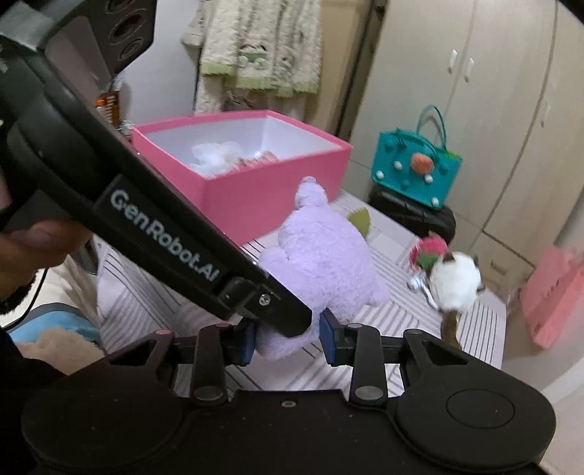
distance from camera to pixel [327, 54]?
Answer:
Roughly 101.7 cm.
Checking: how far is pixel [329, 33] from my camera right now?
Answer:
It's roughly 94.8 cm from the lens.
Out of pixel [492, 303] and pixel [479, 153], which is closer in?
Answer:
Pixel [492, 303] is nearer.
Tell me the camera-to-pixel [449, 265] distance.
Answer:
About 30.5 cm.
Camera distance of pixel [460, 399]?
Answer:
Around 4.9 cm.
